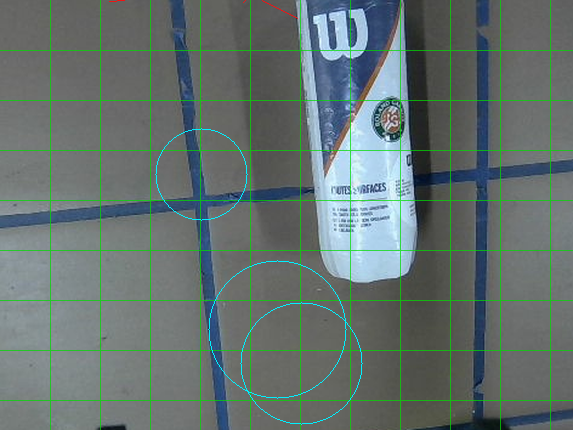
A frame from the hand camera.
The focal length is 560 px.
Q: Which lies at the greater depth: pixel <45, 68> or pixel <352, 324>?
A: Pixel <352, 324>.
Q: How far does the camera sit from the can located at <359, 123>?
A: About 390 mm.
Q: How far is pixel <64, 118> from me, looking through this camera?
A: About 431 mm.
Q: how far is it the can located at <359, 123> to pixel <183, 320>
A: About 224 mm.
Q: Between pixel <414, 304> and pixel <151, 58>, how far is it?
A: About 303 mm.
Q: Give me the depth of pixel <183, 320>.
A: About 477 mm.
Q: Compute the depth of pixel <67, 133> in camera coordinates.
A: About 433 mm.
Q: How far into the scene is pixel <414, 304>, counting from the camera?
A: About 501 mm.
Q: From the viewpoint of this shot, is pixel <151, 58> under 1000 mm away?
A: Yes.
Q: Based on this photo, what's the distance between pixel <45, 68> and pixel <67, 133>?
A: About 50 mm.
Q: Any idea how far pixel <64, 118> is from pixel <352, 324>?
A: About 296 mm.
